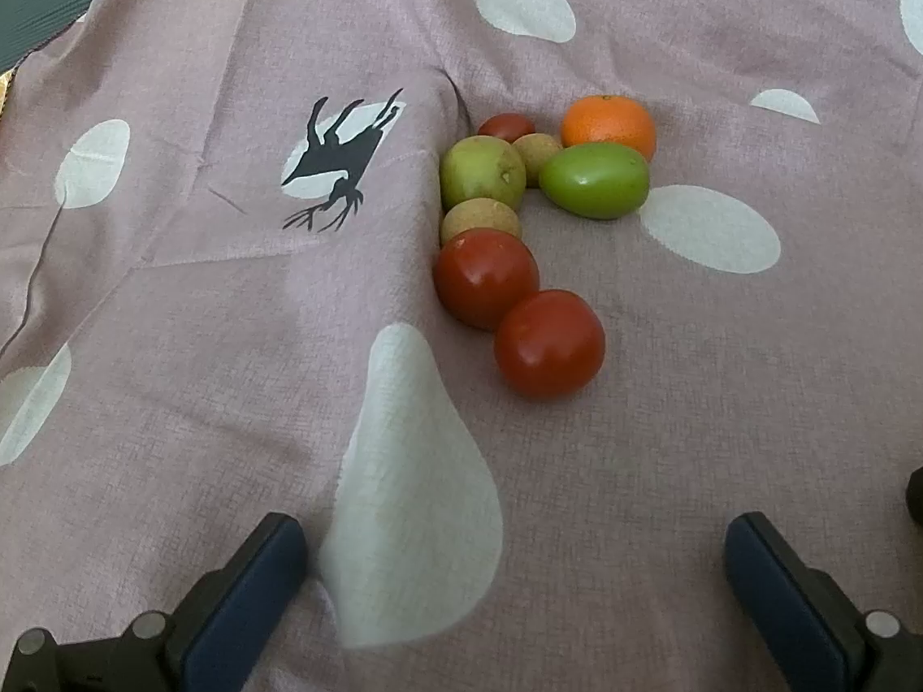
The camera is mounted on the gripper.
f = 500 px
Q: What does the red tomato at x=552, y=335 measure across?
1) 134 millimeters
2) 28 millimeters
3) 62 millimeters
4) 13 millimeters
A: 2
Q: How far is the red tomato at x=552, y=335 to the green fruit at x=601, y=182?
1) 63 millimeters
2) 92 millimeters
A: 2
